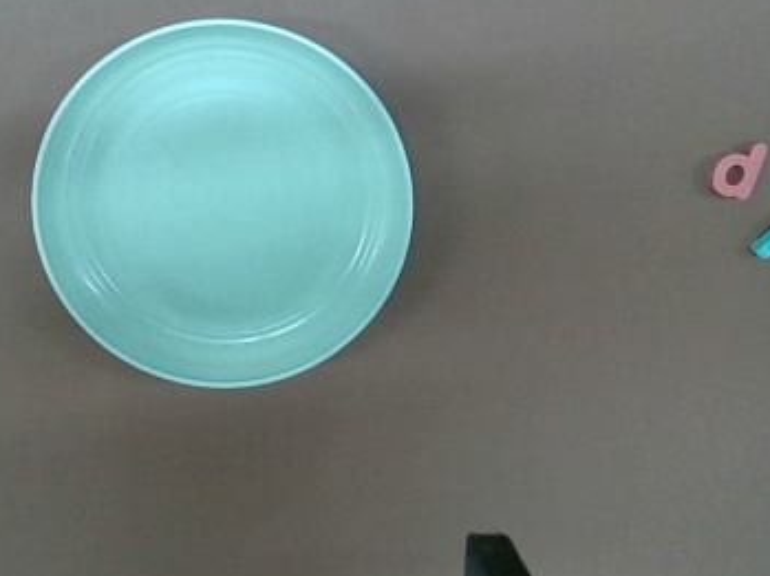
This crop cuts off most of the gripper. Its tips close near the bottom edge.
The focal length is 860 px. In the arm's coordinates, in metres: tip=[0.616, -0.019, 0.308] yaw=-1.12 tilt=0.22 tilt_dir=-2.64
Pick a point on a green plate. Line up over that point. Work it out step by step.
Green plate: at (226, 199)
Going straight down, the gripper lands at: (242, 173)
Gap right in the image ≈ -0.009 m
Gap up in the image ≈ -0.014 m
Image right, in the arm's axes = (cos(yaw), sin(yaw)) = (cos(-1.12), sin(-1.12)) = (0.436, -0.900)
Image up, in the arm's axes = (-sin(yaw), cos(yaw)) = (0.900, 0.436)
Move = gap right × image right + gap up × image up = -0.009 × (0.436, -0.900) + (-0.014) × (0.900, 0.436) = (-0.017, 0.002) m
New position = tip + move = (0.616, -0.019) + (-0.017, 0.002) = (0.599, -0.017) m
Distance to move = √((-0.017)² + 0.002²) = 0.017 m
Lined up before the move (within 0.02 m)? 0.017 < 0.02, so yes
